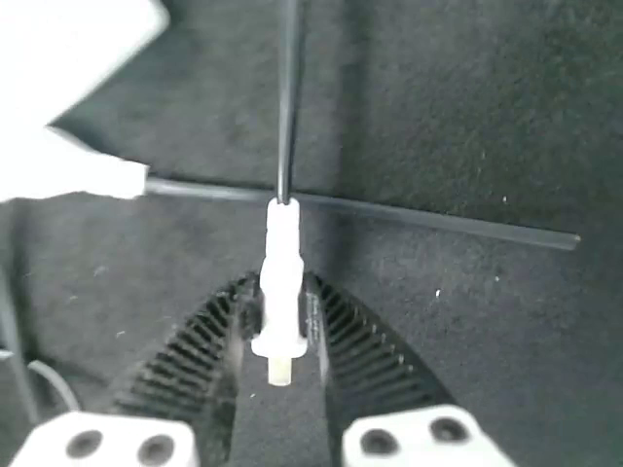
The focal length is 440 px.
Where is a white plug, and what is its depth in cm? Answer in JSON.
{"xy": [279, 342], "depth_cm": 12.5}
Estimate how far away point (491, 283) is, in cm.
14.6
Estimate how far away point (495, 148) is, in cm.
12.7
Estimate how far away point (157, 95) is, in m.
0.125
